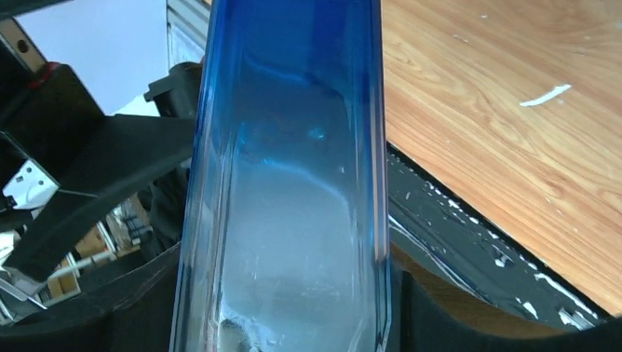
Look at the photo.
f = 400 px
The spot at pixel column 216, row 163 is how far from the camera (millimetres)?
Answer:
119
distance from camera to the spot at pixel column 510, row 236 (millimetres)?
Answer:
334
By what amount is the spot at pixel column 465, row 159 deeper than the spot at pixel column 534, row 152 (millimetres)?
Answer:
46
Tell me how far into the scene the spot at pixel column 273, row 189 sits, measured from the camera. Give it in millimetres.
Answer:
117
